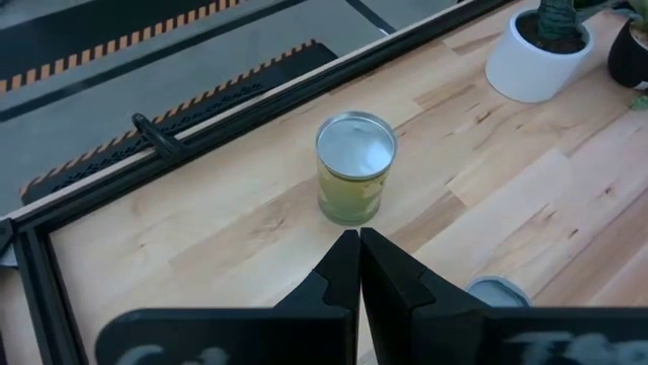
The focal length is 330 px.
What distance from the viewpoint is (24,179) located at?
136.0 cm

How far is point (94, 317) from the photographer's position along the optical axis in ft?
0.97

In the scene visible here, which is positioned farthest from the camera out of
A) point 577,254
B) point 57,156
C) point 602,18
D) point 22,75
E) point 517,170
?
point 22,75

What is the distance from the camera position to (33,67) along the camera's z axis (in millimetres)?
1678

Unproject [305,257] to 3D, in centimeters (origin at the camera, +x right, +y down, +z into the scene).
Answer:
(-2.2, 7.0, 32.6)

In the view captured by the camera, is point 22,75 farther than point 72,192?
Yes

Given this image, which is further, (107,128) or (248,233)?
(107,128)

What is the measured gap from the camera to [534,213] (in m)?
0.35

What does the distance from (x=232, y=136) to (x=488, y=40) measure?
406 mm

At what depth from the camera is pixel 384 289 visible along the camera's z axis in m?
0.07

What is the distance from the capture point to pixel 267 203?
13.94 inches

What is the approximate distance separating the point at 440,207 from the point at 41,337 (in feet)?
1.26

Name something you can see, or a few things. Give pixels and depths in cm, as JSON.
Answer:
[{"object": "yellowish can", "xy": [353, 166], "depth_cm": 26.5}]

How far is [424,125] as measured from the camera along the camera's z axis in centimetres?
41.1

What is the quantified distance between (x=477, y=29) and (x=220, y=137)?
42.2 cm

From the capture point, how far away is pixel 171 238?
0.33 m

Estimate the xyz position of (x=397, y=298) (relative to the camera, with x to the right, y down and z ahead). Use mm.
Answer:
(14, 22, 65)

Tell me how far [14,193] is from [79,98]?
1.700 ft
